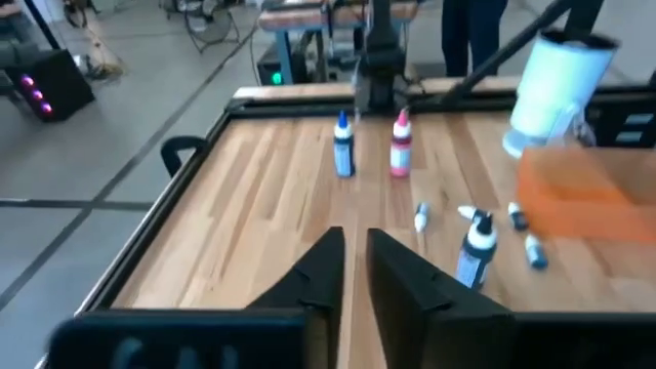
Please determine whether the surface at 619,269 is closer to the camera than the surface at 615,163. Answer yes or no. yes
Please determine whether the surface at 27,190 is closer to the camera than the surface at 230,57. Answer yes or no. yes
Please determine whether the surface at 566,274 is closer to the camera than the surface at 23,198. Answer yes or no. yes
Distance between the surface at 366,99 and the surface at 27,190 please
Measure in mm. 2393
What distance separates the surface at 366,99 from the camera in mm? 754
So how far is the surface at 23,198 from the surface at 230,57 in mm? 2337
